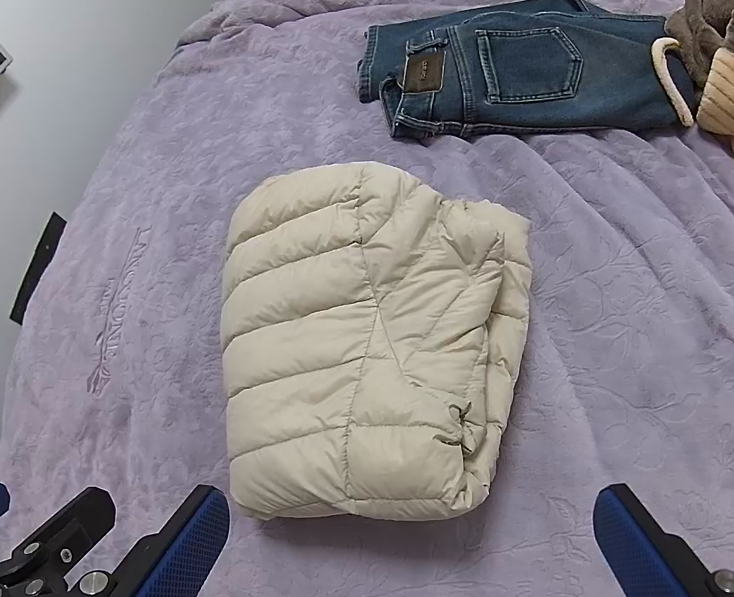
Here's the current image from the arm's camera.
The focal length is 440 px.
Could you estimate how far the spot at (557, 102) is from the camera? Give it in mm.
approx. 448 mm
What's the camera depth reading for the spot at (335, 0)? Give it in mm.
approx. 769 mm
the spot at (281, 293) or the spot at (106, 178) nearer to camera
the spot at (281, 293)
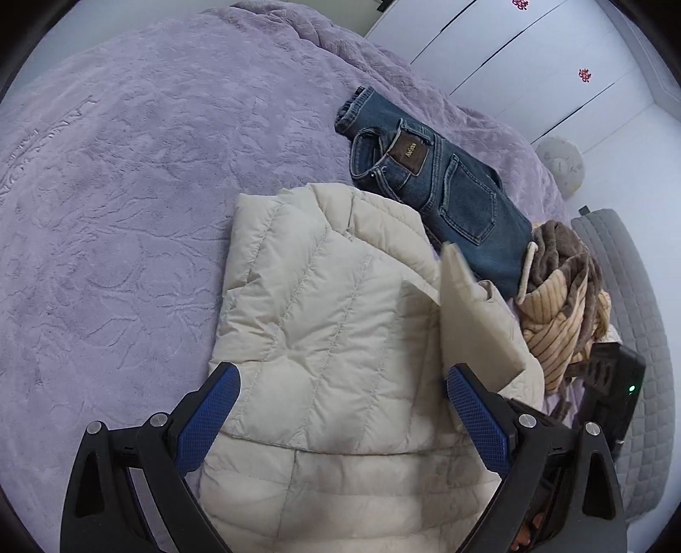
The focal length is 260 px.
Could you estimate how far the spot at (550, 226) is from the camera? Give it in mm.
approx. 454 mm
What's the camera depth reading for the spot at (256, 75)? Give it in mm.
approx. 295 mm
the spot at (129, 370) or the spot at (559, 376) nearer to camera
the spot at (129, 370)
